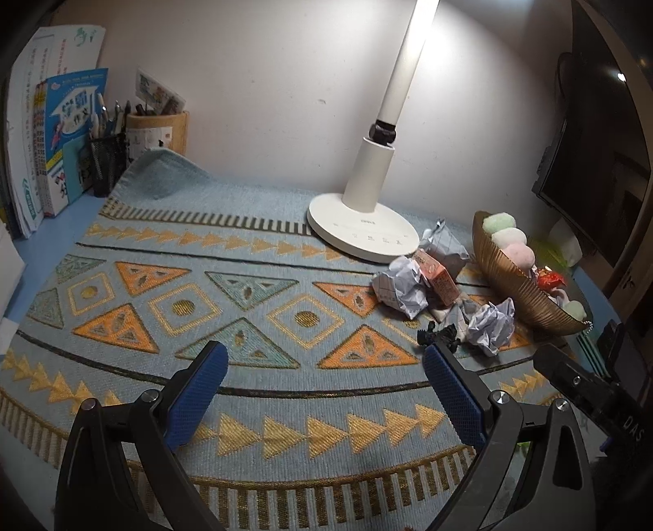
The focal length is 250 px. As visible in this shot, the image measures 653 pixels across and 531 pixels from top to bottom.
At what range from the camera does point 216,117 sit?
296mm

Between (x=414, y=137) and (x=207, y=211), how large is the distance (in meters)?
0.34

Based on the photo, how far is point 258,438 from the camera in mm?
118

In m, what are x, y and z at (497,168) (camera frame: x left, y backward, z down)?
(-0.354, -0.386, -0.212)

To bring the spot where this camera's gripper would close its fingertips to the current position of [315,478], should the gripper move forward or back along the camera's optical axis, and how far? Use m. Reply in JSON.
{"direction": "back", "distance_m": 0.025}

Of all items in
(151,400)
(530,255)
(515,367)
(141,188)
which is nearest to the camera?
(151,400)

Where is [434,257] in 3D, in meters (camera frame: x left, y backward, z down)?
(-0.126, -0.263, -0.018)

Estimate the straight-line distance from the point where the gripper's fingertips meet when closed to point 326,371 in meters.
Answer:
0.05

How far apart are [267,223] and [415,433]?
0.27 meters

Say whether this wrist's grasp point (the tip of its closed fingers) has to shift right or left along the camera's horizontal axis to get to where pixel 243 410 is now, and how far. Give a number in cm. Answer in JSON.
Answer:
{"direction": "left", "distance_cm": 4.8}

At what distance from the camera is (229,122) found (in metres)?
0.30

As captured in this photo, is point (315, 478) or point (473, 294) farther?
point (473, 294)

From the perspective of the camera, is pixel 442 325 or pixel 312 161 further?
pixel 312 161

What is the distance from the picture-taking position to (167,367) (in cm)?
13.3

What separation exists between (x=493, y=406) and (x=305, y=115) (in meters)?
0.39

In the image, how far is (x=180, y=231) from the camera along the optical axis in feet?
0.79

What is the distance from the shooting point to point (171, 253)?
21.5cm

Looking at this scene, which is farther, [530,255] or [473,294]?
[473,294]

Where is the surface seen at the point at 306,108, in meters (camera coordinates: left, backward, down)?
(0.024, -0.310, -0.240)

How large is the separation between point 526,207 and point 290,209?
1.824 ft

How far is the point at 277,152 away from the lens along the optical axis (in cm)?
34.7

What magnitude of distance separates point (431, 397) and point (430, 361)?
86mm

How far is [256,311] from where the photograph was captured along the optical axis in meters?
0.19

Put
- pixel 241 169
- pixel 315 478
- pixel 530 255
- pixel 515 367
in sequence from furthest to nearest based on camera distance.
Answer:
1. pixel 241 169
2. pixel 530 255
3. pixel 515 367
4. pixel 315 478

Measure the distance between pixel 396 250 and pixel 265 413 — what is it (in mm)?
225

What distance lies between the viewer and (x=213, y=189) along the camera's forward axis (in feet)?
1.09

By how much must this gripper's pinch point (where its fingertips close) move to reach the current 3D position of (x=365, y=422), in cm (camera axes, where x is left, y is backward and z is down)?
(-2.7, -1.0, 6.2)
